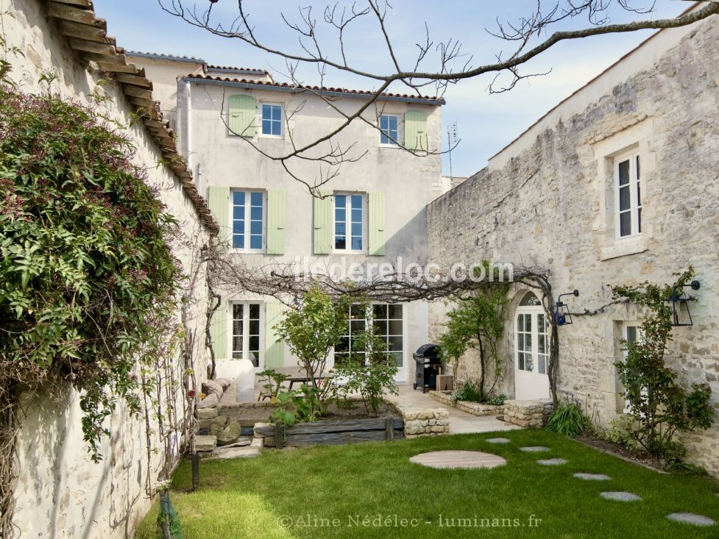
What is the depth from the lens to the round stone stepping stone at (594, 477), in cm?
564.1
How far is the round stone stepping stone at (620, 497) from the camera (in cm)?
502.3
